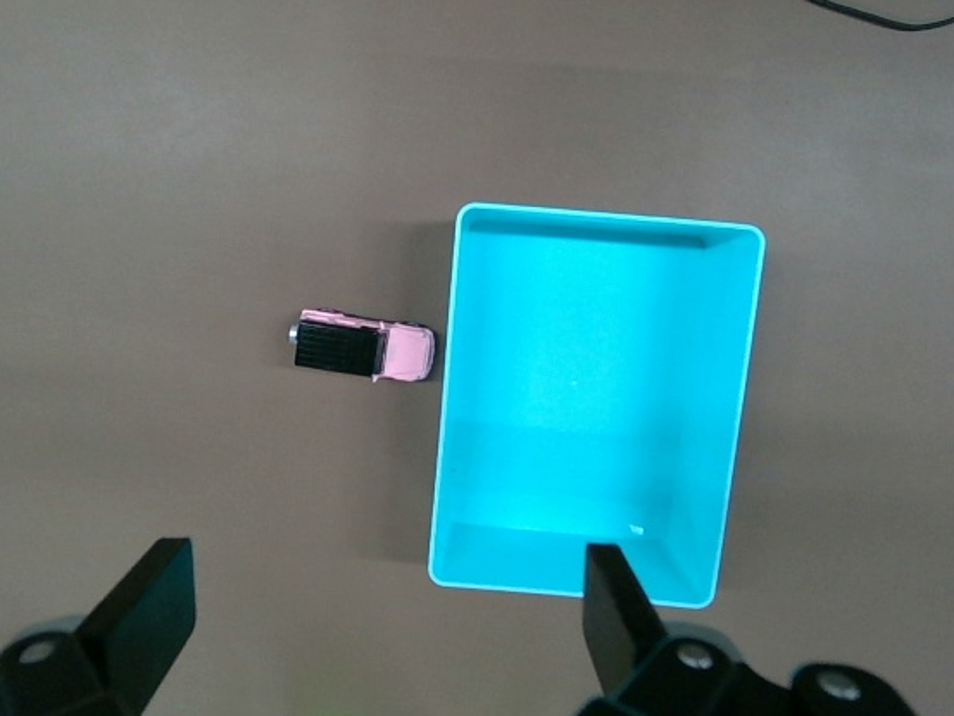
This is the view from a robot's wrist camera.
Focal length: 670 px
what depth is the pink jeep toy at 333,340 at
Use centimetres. It's roughly 59.6 centimetres from the lens.
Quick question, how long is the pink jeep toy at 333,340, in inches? Looks like 5.1 inches.
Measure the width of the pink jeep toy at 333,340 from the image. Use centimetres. Roughly 5.1 centimetres.
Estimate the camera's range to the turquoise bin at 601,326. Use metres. Roughly 0.627 metres from the viewpoint.
